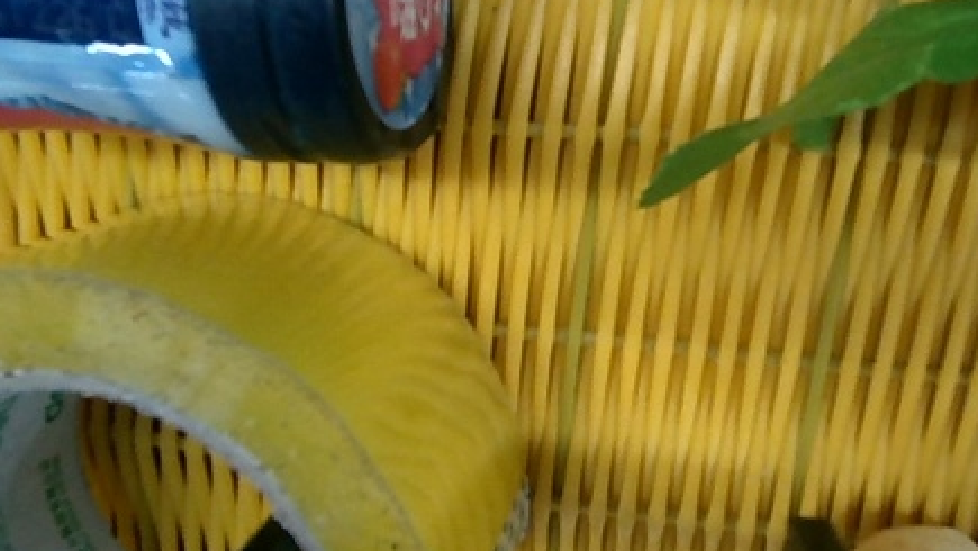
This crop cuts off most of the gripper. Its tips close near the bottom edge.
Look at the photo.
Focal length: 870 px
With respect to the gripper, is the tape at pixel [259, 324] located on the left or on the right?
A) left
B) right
A
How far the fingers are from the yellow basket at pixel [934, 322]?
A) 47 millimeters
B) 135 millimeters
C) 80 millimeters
C
